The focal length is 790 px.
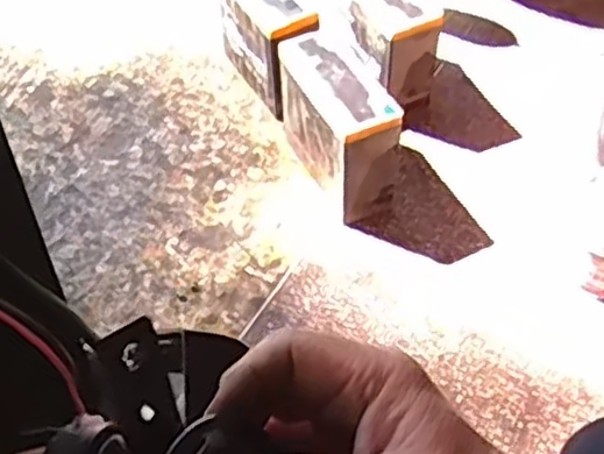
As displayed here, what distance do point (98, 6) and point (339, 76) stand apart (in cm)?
93.7

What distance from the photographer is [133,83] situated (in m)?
1.172

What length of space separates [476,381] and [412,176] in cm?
29.6

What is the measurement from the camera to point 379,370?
291 millimetres

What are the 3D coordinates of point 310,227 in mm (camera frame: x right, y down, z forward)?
(10, 0, 1009)

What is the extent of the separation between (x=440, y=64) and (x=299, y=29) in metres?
0.276

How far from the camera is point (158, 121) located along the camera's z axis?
3.697ft

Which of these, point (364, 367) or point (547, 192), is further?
point (547, 192)

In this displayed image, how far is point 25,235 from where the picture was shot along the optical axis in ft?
0.998

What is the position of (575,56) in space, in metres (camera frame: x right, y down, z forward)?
(0.406, -0.254, 1.183)

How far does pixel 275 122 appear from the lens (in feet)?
3.659

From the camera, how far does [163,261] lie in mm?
984

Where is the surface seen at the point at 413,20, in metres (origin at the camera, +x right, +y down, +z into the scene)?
(0.145, -0.268, 1.020)

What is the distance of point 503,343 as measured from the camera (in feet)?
3.045

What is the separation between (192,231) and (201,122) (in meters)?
0.193

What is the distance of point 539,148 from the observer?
1.057m

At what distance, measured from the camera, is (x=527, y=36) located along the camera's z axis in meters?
1.225

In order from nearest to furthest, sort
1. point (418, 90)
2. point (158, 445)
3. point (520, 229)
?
point (158, 445) → point (520, 229) → point (418, 90)

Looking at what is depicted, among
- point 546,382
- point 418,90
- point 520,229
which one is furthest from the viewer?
point 418,90

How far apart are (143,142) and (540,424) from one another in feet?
2.055

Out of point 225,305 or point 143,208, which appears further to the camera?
point 143,208

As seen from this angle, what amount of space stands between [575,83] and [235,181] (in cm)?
49.8

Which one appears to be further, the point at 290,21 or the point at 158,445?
the point at 290,21
